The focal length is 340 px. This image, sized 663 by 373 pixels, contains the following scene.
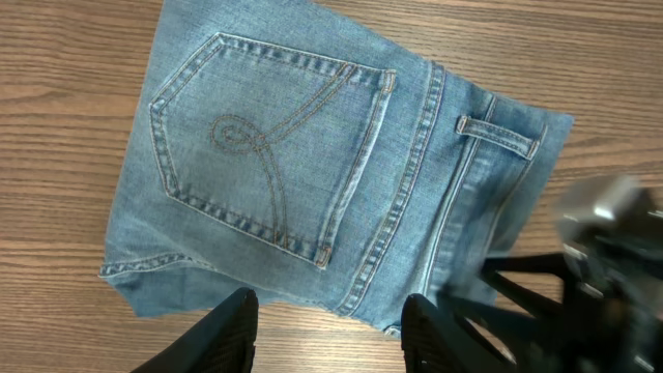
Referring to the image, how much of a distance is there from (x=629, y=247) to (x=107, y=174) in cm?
33.2

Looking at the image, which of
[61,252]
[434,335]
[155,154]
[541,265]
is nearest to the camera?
[434,335]

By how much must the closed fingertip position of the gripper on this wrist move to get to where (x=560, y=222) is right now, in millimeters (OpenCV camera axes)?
(108, -17, 61)

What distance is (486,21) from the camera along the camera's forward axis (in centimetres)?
26.3

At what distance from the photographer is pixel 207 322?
0.07m

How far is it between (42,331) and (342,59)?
1.115 feet

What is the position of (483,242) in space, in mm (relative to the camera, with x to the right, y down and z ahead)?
(115, 42, 255)

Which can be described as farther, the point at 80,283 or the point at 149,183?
the point at 80,283

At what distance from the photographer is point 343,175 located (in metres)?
0.25

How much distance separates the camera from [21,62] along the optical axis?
248mm

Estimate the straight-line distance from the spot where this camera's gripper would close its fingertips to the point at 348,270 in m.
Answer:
0.15

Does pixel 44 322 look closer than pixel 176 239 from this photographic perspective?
No

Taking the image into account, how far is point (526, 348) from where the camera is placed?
0.17m

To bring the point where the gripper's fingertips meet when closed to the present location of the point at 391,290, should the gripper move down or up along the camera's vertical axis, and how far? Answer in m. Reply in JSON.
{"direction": "down", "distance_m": 0.041}

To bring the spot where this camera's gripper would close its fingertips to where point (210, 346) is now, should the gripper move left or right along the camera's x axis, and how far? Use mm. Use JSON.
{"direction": "left", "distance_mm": 22}

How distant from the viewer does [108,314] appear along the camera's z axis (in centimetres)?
28.9

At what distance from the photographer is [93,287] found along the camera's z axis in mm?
284

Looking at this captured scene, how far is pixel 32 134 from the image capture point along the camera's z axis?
258mm

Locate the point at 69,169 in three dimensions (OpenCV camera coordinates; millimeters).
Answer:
(-209, -14, 265)

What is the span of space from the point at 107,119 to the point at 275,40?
0.474 ft

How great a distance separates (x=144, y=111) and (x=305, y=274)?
0.17 metres

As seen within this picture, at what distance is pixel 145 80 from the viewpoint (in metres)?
0.25

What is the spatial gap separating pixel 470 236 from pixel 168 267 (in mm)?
236

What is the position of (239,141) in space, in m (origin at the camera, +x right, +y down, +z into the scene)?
(-0.069, -0.034, 0.251)

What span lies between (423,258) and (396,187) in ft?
0.18

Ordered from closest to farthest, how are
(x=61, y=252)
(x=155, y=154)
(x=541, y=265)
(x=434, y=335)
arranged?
1. (x=434, y=335)
2. (x=541, y=265)
3. (x=155, y=154)
4. (x=61, y=252)

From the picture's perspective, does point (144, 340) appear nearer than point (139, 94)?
No
